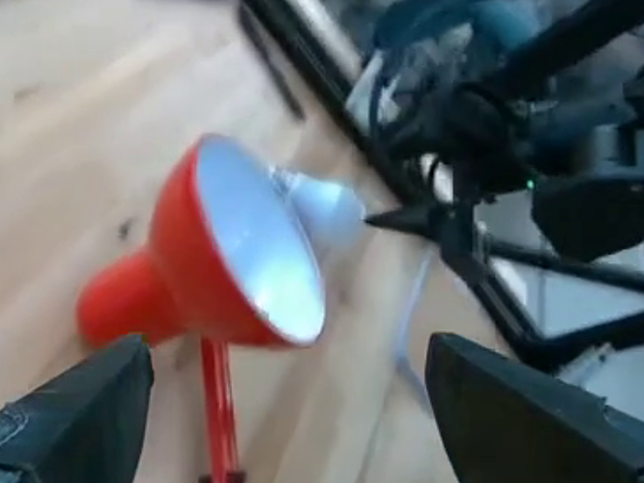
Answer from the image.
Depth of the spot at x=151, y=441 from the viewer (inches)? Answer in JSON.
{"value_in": 14}
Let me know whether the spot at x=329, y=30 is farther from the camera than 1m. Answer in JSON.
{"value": false}
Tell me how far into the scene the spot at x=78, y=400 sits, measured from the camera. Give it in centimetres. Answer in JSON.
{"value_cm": 7}
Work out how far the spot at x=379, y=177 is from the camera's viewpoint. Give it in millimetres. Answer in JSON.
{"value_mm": 739}
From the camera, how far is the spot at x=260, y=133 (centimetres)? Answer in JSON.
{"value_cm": 58}
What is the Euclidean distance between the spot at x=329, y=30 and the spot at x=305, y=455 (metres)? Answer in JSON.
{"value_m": 0.56}
